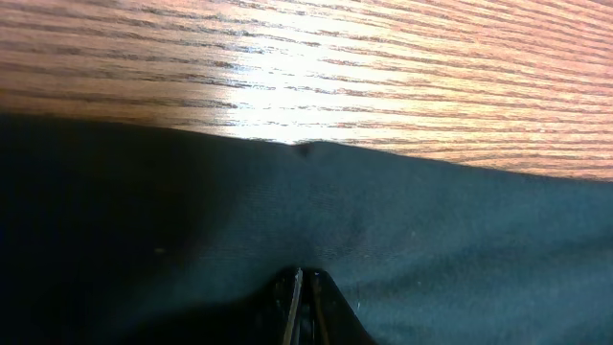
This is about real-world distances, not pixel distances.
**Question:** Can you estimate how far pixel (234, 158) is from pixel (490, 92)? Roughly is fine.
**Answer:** 10 centimeters

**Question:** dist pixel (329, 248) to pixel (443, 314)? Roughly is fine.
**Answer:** 6 centimeters

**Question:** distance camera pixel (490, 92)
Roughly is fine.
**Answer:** 12 centimeters

